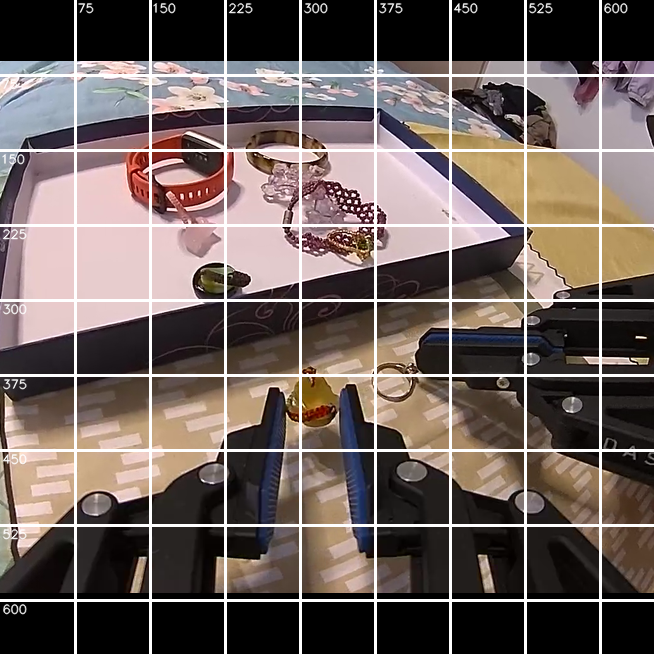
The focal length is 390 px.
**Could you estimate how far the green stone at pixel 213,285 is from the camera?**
roughly 17.0 centimeters

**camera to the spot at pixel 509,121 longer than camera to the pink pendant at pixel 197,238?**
yes

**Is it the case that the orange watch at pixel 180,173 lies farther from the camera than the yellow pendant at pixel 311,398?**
yes

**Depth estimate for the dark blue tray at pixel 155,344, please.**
roughly 13.6 centimeters

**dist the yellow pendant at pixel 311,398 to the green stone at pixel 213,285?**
roughly 7.5 centimeters

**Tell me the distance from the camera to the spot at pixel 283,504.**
roughly 12.6 centimeters

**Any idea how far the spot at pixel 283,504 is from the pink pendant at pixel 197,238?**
roughly 13.6 centimeters

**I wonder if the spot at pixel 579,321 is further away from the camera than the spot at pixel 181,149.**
no

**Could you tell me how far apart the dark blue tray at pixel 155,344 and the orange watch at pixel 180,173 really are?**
roughly 14.9 centimeters

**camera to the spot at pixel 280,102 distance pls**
roughly 55.1 centimeters

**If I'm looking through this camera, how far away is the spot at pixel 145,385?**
roughly 14.1 centimeters

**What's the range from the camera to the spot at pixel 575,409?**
roughly 9.7 centimeters

